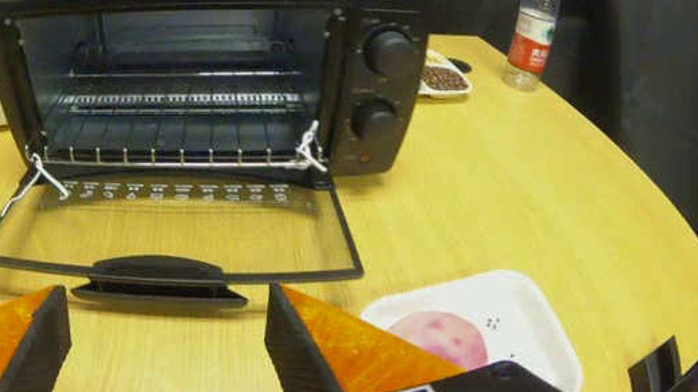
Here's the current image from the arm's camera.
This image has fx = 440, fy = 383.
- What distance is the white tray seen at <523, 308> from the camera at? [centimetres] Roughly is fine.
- 32 cm
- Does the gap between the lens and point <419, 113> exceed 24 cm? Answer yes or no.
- yes
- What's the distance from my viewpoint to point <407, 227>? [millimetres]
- 375 mm
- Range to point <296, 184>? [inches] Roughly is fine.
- 15 in
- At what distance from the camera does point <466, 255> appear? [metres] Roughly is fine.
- 0.36 m
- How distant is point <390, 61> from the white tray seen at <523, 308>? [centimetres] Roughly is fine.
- 24 cm
